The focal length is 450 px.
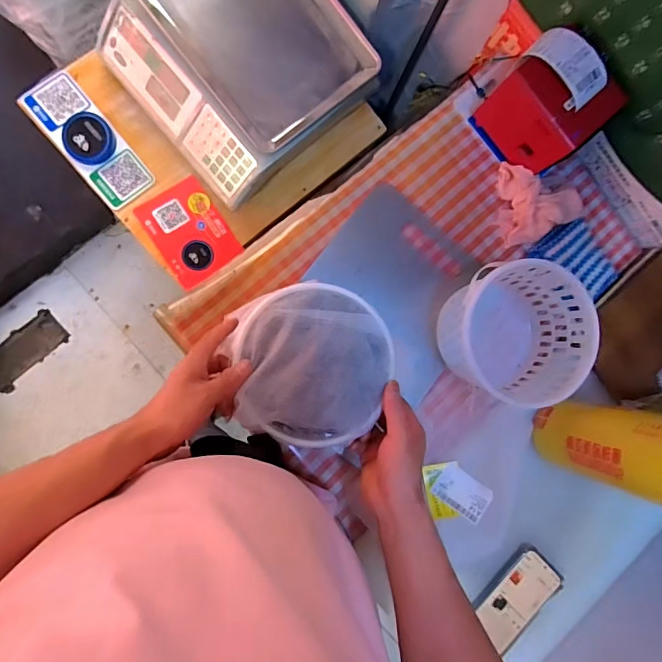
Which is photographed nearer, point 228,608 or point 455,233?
point 228,608

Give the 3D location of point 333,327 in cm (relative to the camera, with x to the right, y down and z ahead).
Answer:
(0.2, -0.4, 47.3)

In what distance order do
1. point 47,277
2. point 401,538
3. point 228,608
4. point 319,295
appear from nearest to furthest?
1. point 228,608
2. point 401,538
3. point 319,295
4. point 47,277

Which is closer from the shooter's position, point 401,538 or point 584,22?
point 401,538

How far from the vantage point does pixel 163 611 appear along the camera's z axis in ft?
0.777

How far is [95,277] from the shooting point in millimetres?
1329

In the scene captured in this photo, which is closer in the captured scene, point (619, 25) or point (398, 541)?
point (398, 541)

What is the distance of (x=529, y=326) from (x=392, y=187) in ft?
0.925

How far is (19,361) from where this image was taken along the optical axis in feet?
4.223

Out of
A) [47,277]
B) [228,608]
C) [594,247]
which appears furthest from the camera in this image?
[47,277]

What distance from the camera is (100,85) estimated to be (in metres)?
0.724

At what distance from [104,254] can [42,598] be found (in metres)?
1.251

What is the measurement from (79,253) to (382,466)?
124.2 centimetres

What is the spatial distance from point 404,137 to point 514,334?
0.328 meters

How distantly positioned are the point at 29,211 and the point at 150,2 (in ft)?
2.671

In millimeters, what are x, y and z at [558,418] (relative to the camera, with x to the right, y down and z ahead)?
(298, 114, 587)

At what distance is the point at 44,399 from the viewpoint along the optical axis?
1293 mm

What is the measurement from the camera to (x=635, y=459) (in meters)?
0.467

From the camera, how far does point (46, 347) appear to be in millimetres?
1305

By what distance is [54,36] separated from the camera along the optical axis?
1.005 metres

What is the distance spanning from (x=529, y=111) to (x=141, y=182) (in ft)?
1.927

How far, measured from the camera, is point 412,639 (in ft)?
1.297

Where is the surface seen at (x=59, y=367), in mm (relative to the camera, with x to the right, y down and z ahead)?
(-793, 105, 1307)
